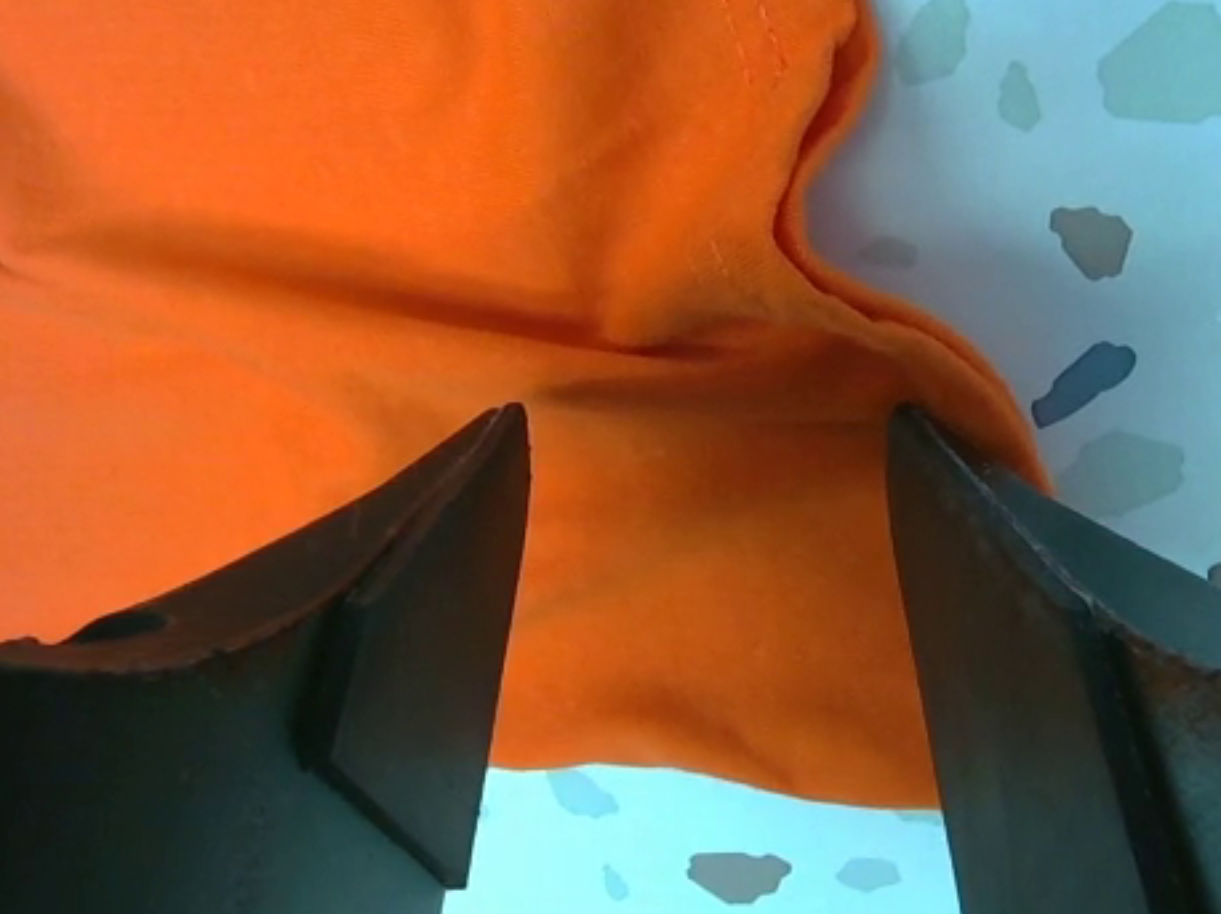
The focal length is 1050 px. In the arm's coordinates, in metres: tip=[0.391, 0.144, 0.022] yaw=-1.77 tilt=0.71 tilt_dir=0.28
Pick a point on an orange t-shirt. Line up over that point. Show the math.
Orange t-shirt: at (361, 38)
Spot straight below the gripper: (727, 416)
Gap right in the image ≈ -0.062 m
Gap up in the image ≈ 0.054 m
Image right, in the arm's axes = (cos(yaw), sin(yaw)) = (cos(-1.77), sin(-1.77)) = (-0.198, -0.980)
Image up, in the arm's axes = (-sin(yaw), cos(yaw)) = (0.980, -0.198)
Move = gap right * image right + gap up * image up = -0.062 * (-0.198, -0.980) + 0.054 * (0.980, -0.198) = (0.065, 0.050) m
New position = tip + move = (0.391, 0.144) + (0.065, 0.050) = (0.456, 0.194) m
Length of the move = sqrt(0.065^2 + 0.050^2) = 0.082 m
Already lined up (within 0.02 m)? 0.082 >= 0.02, so no
